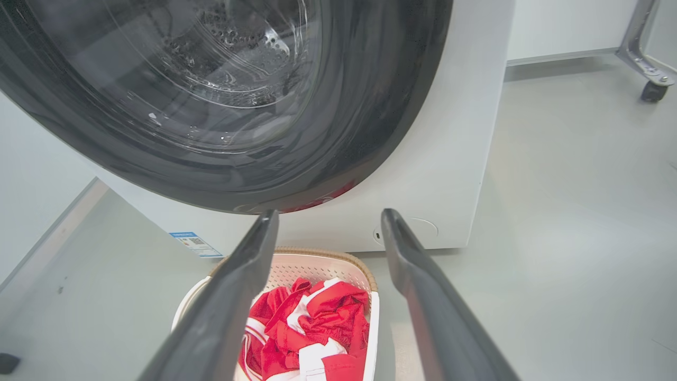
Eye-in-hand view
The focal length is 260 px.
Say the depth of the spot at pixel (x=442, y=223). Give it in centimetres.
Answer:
44.7
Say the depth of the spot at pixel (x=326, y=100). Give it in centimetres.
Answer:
28.9
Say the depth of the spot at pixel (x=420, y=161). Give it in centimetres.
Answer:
35.4
